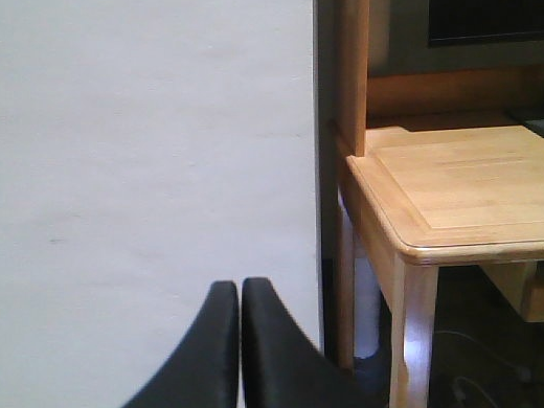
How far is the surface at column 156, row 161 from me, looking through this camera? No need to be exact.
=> approx. 823 millimeters
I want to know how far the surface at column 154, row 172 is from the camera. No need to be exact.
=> approx. 831 millimeters
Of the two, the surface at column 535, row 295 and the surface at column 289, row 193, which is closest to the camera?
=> the surface at column 535, row 295
